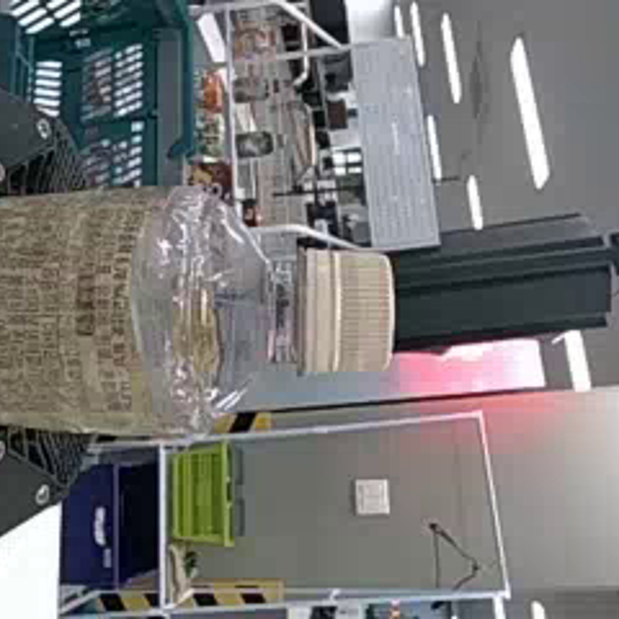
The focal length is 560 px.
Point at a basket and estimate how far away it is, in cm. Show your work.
Location: (199, 468)
Endpoints: (202, 447), (202, 542)
Size in pixels = 542 - 447 = 95 px
Real size ≈ 31.3 cm
Distance = focal length * real size / size in pixels = 560 * 31.3 / 95 = 184.5 cm
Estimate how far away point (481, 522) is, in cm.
204.1
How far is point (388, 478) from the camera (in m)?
2.123
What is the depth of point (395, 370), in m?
2.231
